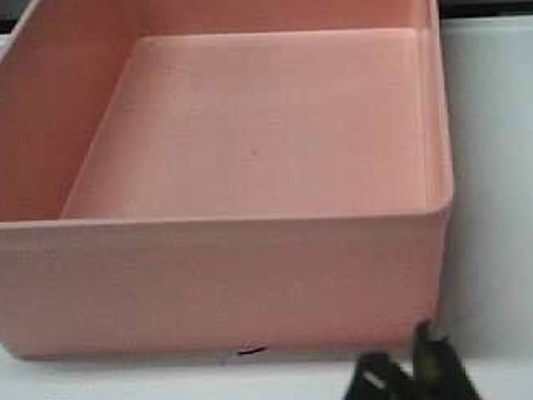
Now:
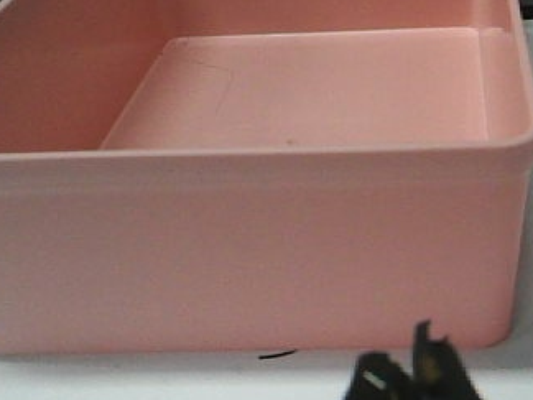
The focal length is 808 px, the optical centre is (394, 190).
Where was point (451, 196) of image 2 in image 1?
[385, 244]
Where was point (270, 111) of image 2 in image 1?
[234, 117]
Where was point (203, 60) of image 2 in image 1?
[171, 62]
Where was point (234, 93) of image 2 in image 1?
[201, 98]
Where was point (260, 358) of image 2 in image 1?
[239, 354]
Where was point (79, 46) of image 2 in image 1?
[64, 71]
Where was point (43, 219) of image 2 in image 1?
[65, 264]
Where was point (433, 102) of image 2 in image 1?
[376, 109]
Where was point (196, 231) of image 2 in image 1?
[187, 270]
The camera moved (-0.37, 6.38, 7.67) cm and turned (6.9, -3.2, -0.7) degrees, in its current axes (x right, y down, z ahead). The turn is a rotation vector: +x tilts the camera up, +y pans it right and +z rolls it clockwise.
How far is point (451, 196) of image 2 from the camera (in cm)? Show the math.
In image 1: (385, 244)
Lens distortion: small
Without the rotation = (385, 244) rotated by (-6.9, 3.2, 0.7) degrees = (429, 343)
Shift in y = 343 − 196 = 147 px
Pixels from centre = 343 − 190 = 153 px
Depth = (focal length × move down − pixels from centre × move ahead) / shift = (808 × 6.38 − 153 × 7.67) / 147 = (5155.04 − 1173.51) / 147 = 3981.53 / 147 = 27.1 cm
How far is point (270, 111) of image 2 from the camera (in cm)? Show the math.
In image 1: (234, 117)
Lens distortion: small
Without the rotation = (234, 117) rotated by (-6.9, 3.2, 0.7) degrees = (281, 213)
Shift in y = 213 − 111 = 102 px
Pixels from centre = 213 − 190 = 23 px
Depth = (focal length × move down − pixels from centre × move ahead) / shift = (808 × 6.38 − 23 × 7.67) / 102 = (5155.04 − 176.41) / 102 = 4978.63 / 102 = 48.8 cm
